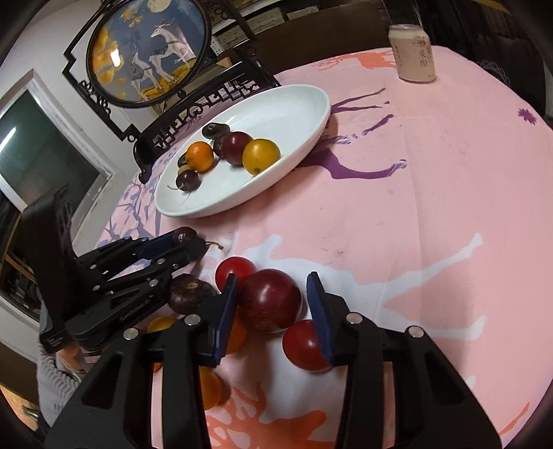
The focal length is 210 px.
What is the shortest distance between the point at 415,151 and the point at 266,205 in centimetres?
14.6

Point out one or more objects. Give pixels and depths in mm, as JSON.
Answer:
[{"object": "plate", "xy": [283, 113], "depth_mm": 276}, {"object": "dark red plum", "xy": [271, 300], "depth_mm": 110}]

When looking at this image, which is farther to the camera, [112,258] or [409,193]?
[112,258]

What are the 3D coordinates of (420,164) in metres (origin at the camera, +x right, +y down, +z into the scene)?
(0.119, -0.049, 0.138)

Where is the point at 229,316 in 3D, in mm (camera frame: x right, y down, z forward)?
(-21, 43, 92)

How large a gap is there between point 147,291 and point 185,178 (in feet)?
0.555

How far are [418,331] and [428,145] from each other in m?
0.159

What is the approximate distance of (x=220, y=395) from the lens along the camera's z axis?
10.3 centimetres

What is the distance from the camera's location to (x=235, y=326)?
0.371 ft

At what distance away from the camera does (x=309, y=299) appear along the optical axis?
0.112 metres

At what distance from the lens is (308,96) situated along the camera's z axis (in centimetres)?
24.0

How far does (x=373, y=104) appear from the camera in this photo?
8.22 inches

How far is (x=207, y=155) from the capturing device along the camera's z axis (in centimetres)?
25.9

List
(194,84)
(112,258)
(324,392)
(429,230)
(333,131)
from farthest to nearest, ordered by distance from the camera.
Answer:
(194,84) > (333,131) > (112,258) > (429,230) > (324,392)

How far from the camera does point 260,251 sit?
0.168 metres

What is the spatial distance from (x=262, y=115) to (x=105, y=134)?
1.297 m

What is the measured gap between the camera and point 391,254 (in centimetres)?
11.8

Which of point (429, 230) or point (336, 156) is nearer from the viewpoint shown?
point (429, 230)
